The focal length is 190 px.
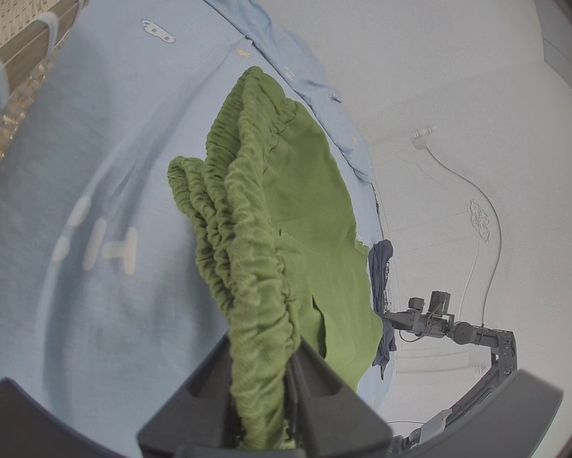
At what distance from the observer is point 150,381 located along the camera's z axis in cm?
6.7

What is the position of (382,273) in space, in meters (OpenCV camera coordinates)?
(0.351, 0.157, 0.633)

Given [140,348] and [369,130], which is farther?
[369,130]

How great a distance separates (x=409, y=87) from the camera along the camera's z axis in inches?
48.01

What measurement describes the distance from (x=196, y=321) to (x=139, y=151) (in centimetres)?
11.7

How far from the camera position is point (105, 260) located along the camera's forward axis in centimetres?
6.8

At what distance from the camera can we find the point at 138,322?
0.074 m

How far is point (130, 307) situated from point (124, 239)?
3.7 centimetres

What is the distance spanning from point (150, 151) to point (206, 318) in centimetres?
12.0

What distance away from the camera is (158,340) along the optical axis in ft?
0.261

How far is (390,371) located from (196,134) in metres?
1.023

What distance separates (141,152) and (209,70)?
163mm

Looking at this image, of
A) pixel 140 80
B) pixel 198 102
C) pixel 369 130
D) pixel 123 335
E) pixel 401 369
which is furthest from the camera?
pixel 369 130

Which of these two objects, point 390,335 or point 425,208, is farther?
point 425,208

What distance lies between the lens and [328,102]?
21.06 inches

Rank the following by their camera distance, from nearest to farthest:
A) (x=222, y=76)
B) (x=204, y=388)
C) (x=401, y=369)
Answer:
(x=204, y=388) < (x=222, y=76) < (x=401, y=369)

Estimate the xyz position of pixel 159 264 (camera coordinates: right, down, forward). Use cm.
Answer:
(-7.3, 2.1, 9.3)

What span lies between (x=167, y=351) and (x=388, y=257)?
75.9cm

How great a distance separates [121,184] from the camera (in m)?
0.081

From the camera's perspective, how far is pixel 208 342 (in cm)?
10.5

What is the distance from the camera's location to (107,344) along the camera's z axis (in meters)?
0.057

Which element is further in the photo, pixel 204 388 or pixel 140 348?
pixel 140 348

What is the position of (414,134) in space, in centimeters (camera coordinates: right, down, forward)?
(91.1, -64.8, 109.1)
